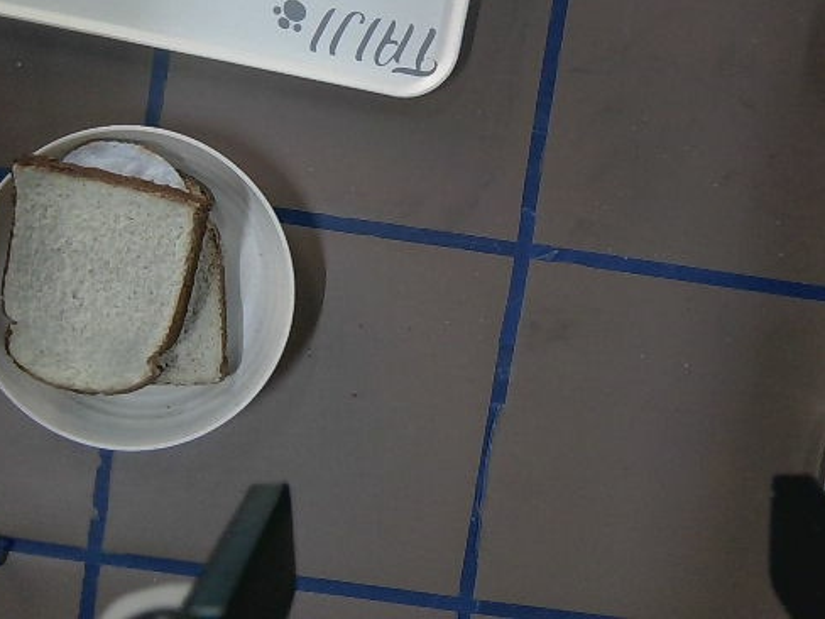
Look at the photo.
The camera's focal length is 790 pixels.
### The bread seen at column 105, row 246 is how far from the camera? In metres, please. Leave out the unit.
0.458

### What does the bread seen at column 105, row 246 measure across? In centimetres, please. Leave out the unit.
10.6

